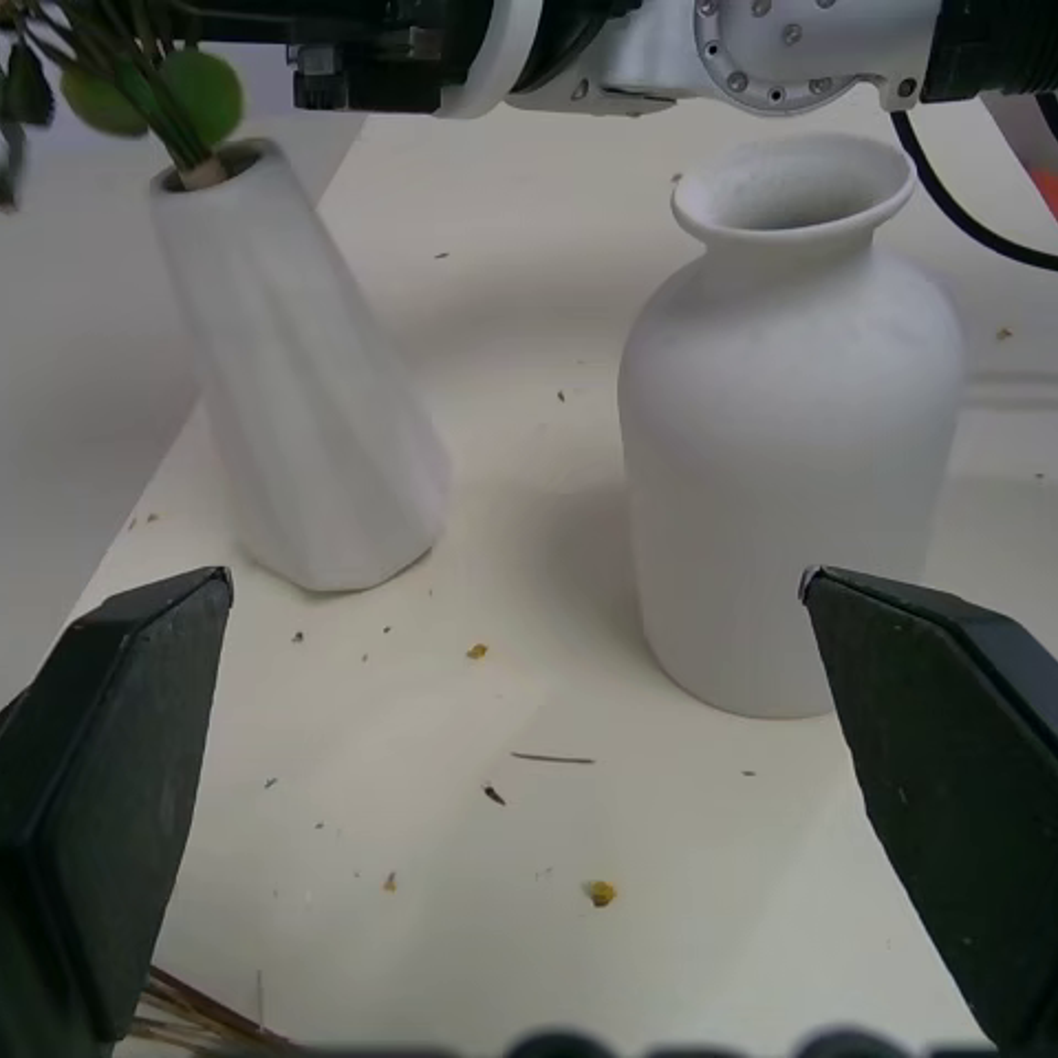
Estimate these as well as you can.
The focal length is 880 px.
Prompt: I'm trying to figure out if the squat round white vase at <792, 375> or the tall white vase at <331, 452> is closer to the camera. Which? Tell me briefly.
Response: Closer: the squat round white vase

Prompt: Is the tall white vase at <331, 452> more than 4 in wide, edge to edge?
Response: No.

